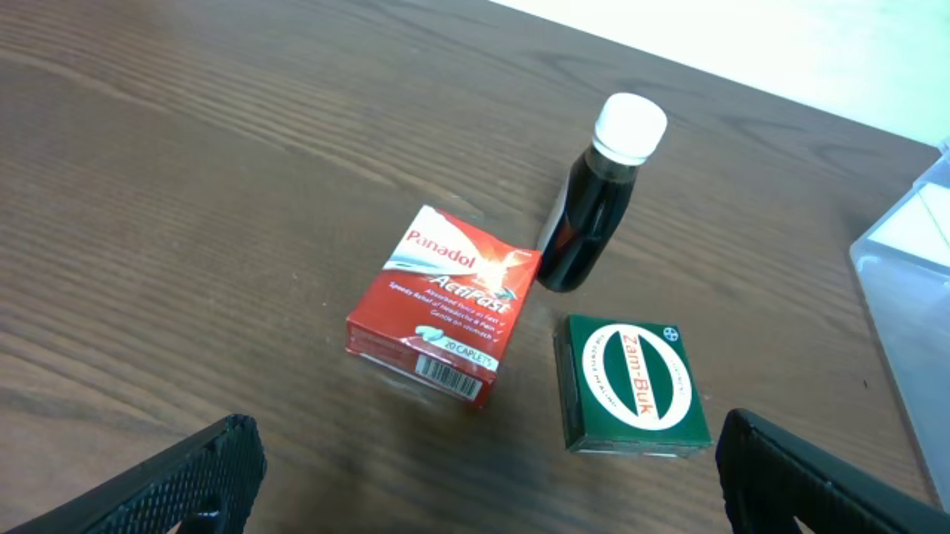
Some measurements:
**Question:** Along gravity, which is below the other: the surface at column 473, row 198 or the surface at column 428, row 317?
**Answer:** the surface at column 473, row 198

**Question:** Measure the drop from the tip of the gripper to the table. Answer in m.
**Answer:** 0.124 m

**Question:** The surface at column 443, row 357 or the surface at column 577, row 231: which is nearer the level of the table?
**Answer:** the surface at column 443, row 357

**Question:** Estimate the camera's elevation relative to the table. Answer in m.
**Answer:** 0.217 m

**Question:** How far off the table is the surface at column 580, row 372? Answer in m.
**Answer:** 0.024 m

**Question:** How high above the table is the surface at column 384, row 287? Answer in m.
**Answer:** 0.030 m

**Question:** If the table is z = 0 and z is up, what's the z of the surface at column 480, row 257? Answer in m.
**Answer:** 0.030 m

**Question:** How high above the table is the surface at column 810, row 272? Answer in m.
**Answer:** 0.000 m

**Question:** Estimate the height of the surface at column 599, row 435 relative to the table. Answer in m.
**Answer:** 0.023 m

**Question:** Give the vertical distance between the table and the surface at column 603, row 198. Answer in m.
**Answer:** 0.071 m

